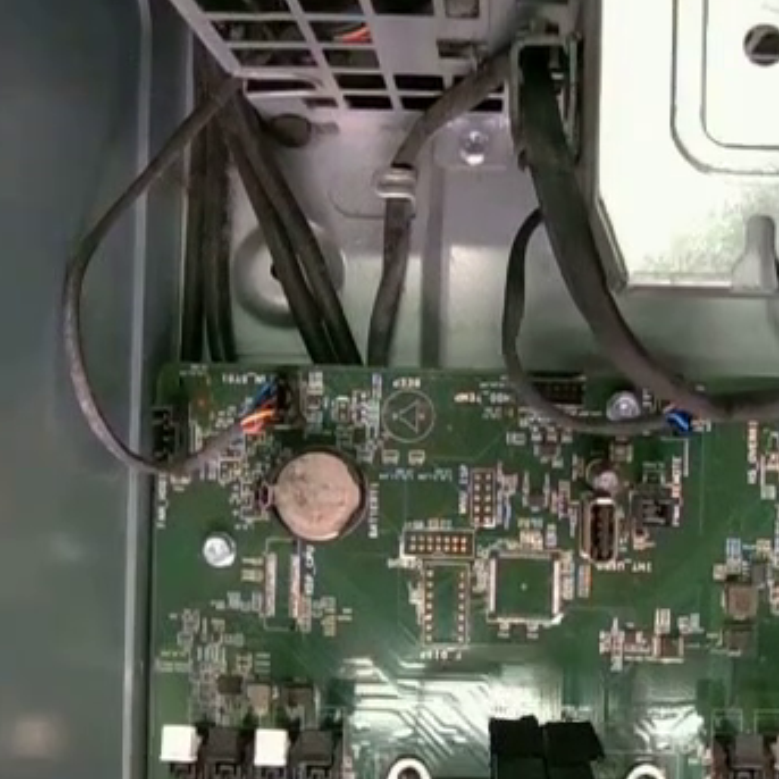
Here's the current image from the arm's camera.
Input: Across, is the coin battery at <319, 498> bigger than 0.04 m?
Output: no
Input: So how far away from us is the coin battery at <319, 498> in this picture?
Output: 0.207 m
Input: Which one's nearer, the grey metal bracket at <761, 78> or the motherboard at <671, 578>?
Output: the grey metal bracket
Input: Distance between the motherboard at <671, 578> and the grey metal bracket at <761, 78> please
Output: 0.121 m
